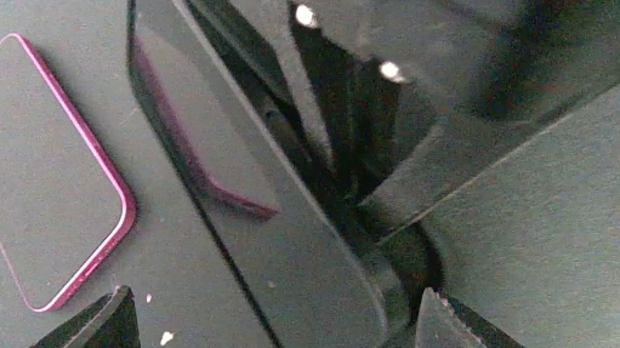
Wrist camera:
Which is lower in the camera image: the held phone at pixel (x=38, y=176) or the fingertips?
the fingertips
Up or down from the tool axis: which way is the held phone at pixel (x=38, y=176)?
down
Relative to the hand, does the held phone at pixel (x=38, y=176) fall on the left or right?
left
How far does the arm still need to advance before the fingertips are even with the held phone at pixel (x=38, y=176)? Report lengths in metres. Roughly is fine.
0.13 metres
